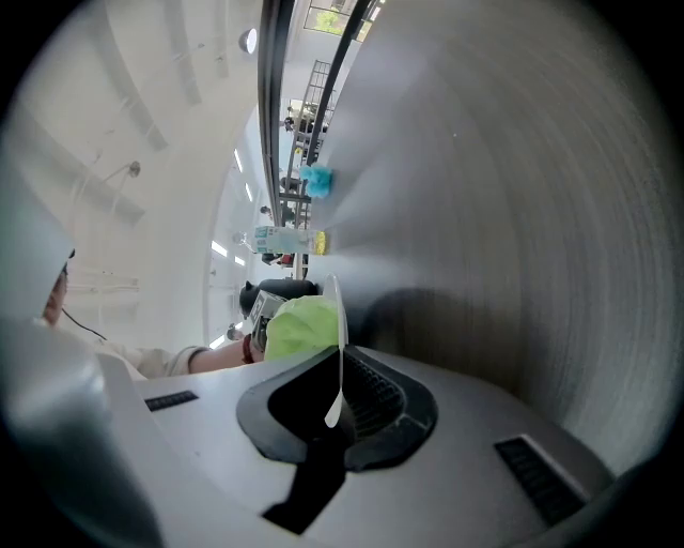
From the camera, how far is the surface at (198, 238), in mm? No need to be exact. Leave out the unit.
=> 2018
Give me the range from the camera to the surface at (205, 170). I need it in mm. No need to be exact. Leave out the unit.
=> 2023
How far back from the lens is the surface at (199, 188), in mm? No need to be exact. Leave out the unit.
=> 1990
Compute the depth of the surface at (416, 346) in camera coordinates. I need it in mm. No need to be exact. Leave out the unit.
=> 98
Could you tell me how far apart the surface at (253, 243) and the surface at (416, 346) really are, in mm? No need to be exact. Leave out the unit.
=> 341
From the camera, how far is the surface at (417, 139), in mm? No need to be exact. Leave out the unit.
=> 97
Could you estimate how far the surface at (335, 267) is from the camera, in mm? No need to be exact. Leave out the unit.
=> 281
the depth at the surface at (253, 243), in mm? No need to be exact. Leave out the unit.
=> 318
